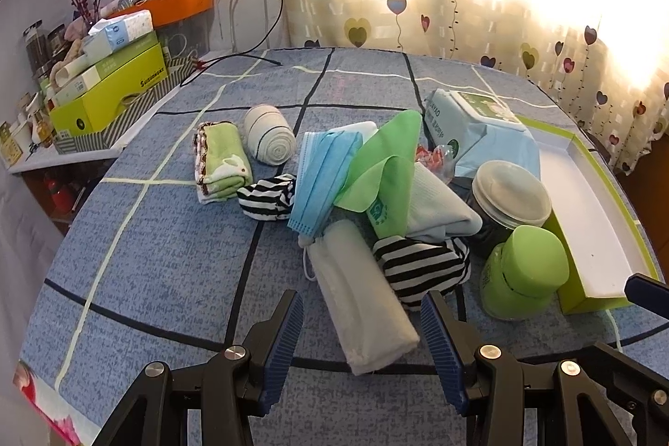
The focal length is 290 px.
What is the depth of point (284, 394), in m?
0.151
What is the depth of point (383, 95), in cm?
40.1
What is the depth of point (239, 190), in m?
0.238
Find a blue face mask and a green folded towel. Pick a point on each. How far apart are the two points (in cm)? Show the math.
Blue face mask: pixel (322, 178), depth: about 20.0 cm
Green folded towel: pixel (220, 162), depth: about 24.2 cm
Gap across the image: about 10.8 cm
Depth gap = 24.2 - 20.0 = 4.2 cm
Straight-line distance = sqrt(gap across the image^2 + depth gap^2) = sqrt(10.8^2 + 4.2^2) = 11.6 cm
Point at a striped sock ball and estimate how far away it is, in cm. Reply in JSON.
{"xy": [422, 269], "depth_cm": 17.8}
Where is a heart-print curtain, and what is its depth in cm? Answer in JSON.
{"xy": [500, 21], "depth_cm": 51.4}
